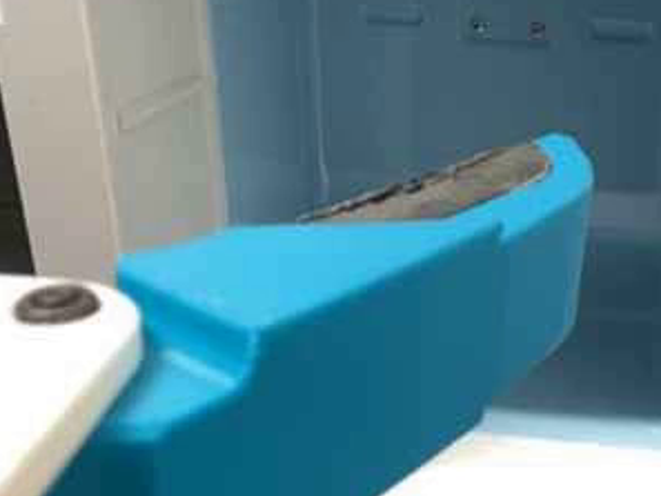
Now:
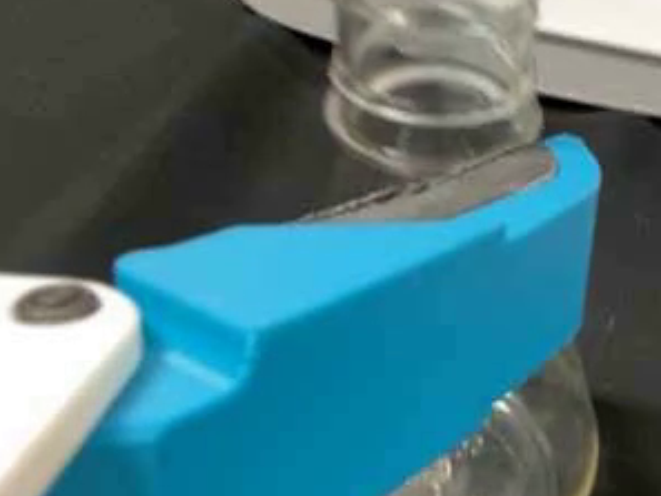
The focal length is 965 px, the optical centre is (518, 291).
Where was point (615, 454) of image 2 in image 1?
out of view
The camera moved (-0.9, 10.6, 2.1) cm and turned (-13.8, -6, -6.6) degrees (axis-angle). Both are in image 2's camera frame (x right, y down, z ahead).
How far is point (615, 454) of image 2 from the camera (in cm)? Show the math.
Match in image 1: out of view, so can't triangulate
Depth ≈ 25.2 cm
